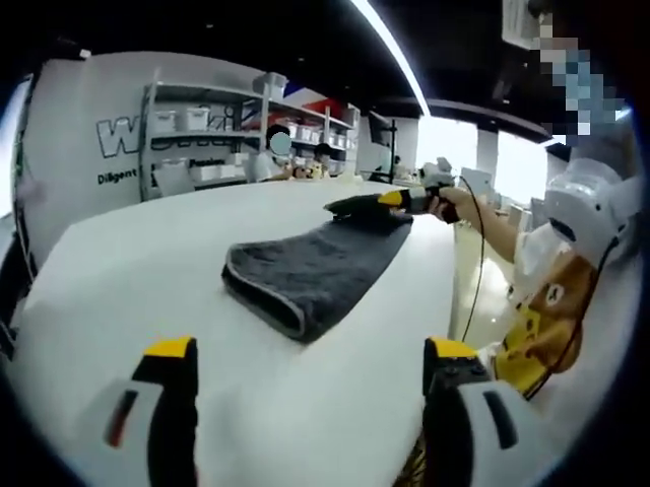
**Question:** Which is at less depth: the spot at pixel 251,125 or the spot at pixel 336,164? Return JSON.
**Answer:** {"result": "spot at pixel 251,125"}

**Question:** The spot at pixel 309,102 to the spot at pixel 481,134, how far (metres)? Return JSON.
**Answer:** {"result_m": 4.53}

**Question:** Who is nearer to the camera, the spot at pixel 296,345 or the spot at pixel 481,134? Return JSON.
**Answer:** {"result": "spot at pixel 296,345"}

